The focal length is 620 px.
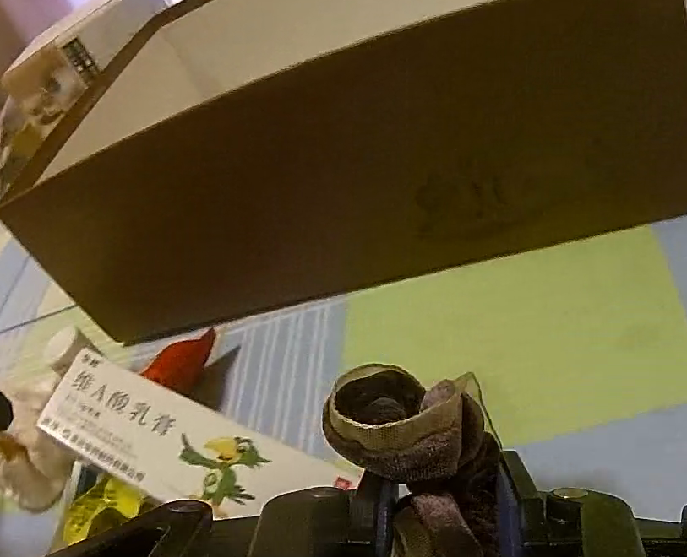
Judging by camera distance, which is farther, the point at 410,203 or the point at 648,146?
the point at 410,203

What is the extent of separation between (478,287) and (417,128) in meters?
0.080

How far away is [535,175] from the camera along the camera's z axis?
0.248m

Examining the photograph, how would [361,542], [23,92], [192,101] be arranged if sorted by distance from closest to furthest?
[361,542] → [192,101] → [23,92]

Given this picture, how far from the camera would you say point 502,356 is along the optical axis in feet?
0.806

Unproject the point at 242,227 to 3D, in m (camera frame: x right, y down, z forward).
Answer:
(-0.047, -0.024, 0.291)

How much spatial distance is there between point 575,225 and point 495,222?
3.5 centimetres

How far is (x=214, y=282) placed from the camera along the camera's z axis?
32.3 centimetres

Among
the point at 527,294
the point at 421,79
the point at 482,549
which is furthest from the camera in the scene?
the point at 527,294

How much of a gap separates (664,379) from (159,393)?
186 millimetres

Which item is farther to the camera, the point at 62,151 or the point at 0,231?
the point at 0,231

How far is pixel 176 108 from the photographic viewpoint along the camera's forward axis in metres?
0.484

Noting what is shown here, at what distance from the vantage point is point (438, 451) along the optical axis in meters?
0.114

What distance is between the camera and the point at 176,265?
31.8cm

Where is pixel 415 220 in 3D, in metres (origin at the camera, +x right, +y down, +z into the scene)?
(0.031, -0.025, 0.275)

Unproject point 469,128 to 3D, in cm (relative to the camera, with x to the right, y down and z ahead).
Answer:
(4.7, -5.8, 23.7)

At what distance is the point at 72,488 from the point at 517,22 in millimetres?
280

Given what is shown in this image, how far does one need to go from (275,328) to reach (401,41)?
164 mm

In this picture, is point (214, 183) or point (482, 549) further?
point (214, 183)

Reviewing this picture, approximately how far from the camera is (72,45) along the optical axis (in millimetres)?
620

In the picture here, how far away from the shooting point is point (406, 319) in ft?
0.936

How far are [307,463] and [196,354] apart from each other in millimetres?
113

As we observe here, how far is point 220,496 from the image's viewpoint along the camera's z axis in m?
0.206
